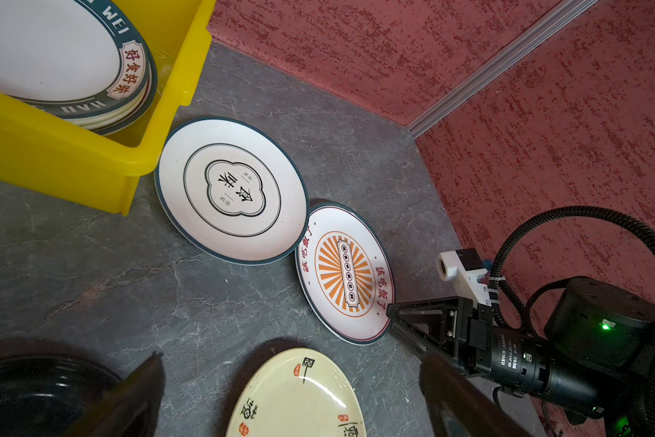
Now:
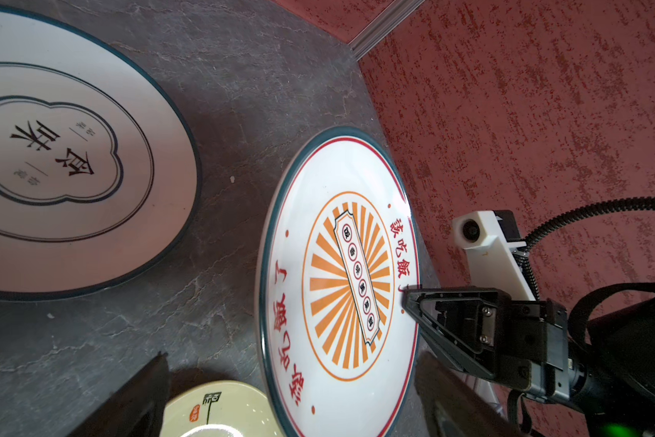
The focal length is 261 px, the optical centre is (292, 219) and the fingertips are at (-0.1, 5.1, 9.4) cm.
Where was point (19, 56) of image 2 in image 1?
[222, 140]
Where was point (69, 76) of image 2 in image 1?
[242, 149]
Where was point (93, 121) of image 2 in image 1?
[251, 172]
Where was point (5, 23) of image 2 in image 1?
[220, 125]
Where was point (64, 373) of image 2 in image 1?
[231, 315]
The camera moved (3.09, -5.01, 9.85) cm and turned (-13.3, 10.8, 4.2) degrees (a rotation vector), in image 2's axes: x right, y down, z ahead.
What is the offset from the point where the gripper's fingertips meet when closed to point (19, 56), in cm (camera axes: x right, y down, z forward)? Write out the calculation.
Match in image 1: (222, 140)
Lens distortion: small
Without the rotation = (222, 140) rotated by (13.3, -10.8, -4.2) degrees = (145, 66)
Shift in x = 145 - 19 = 126 px
Pixels from centre = 145 - 292 = -147 px
Depth = (focal length * move right - pixels from centre * move ahead) / shift = (261 * 3.09 - (-147) * 9.85) / 126 = (806.49 - (-1447.95)) / 126 = 2254.44 / 126 = 17.9 cm
Right of the camera ≈ -18.9 cm
Down from the camera ≈ -10.5 cm
Offset = (right, down, depth) - fingertips = (-18.9, -10.5, 17.9) - (-0.1, 5.1, 9.4) = (-18.8, -15.6, 8.5) cm
Would the fingertips close on that exact spot? no
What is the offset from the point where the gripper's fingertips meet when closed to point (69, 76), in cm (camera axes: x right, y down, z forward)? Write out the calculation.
Match in image 1: (242, 149)
Lens distortion: small
Without the rotation = (242, 149) rotated by (13.3, -10.8, -4.2) degrees = (172, 78)
Shift in x = 172 - 69 = 103 px
Pixels from centre = 172 - 292 = -120 px
Depth = (focal length * move right - pixels from centre * move ahead) / shift = (261 * 3.09 - (-120) * 9.85) / 103 = (806.49 - (-1182)) / 103 = 1988.49 / 103 = 19.3 cm
Right of the camera ≈ -16.5 cm
Down from the camera ≈ -9.9 cm
Offset = (right, down, depth) - fingertips = (-16.5, -9.9, 19.3) - (-0.1, 5.1, 9.4) = (-16.4, -15.0, 9.9) cm
Would the fingertips close on that exact spot? no
